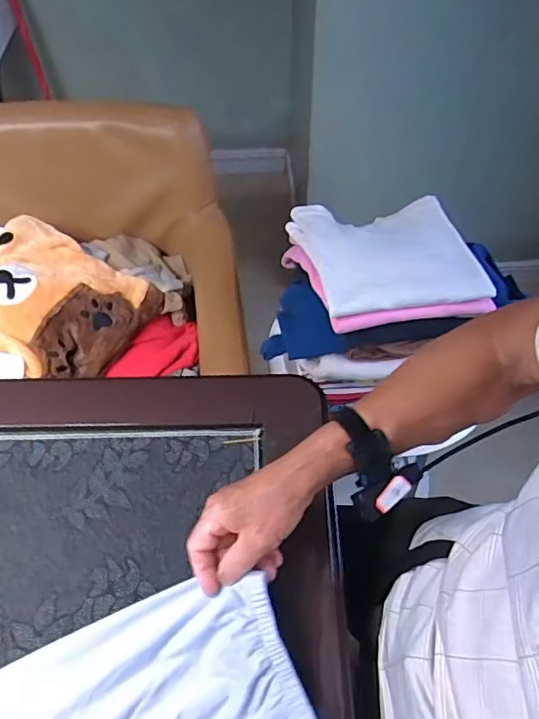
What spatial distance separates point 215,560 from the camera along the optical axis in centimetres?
51.2

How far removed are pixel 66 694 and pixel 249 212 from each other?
1.60m

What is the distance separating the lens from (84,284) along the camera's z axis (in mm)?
977

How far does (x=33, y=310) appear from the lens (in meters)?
0.93

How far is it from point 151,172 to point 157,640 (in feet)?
3.02

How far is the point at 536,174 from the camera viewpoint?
1.53 metres

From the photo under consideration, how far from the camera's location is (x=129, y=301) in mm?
1026

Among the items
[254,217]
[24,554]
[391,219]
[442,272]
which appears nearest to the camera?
[24,554]

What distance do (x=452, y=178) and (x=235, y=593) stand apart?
1.34 m

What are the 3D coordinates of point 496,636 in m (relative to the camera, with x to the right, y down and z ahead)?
(0.158, 0.193, 0.374)

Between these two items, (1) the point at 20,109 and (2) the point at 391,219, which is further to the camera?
(1) the point at 20,109

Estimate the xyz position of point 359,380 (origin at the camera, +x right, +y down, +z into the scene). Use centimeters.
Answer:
(14.3, 3.4, 85.3)

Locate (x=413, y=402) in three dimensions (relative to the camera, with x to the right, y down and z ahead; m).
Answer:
(0.132, 0.039, 0.495)

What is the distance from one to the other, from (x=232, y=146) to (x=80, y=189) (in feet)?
3.68

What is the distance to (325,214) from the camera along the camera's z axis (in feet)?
2.72

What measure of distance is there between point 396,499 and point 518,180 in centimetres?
134.4

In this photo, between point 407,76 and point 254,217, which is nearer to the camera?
point 407,76

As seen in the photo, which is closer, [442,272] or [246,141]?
[442,272]

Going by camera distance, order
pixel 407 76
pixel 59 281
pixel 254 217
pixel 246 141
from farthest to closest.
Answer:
pixel 246 141 → pixel 254 217 → pixel 407 76 → pixel 59 281

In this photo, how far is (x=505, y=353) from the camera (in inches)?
18.77

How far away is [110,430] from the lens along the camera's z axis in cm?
67.1

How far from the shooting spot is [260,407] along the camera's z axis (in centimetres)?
68.7

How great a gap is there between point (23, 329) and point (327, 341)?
52.8cm
